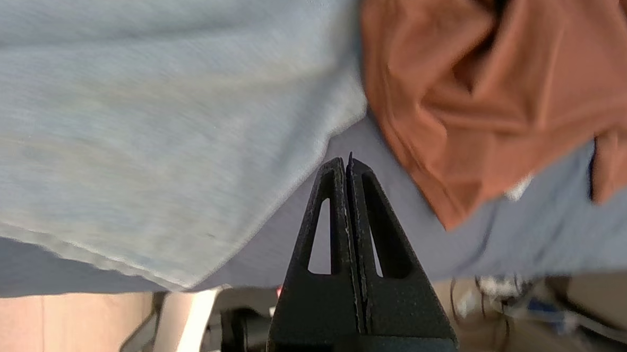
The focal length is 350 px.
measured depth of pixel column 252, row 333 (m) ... 0.725
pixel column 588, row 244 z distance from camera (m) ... 0.484
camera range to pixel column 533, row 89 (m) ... 0.271
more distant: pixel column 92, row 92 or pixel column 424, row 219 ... pixel column 424, row 219
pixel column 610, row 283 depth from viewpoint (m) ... 1.175
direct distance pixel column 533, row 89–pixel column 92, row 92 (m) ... 0.304
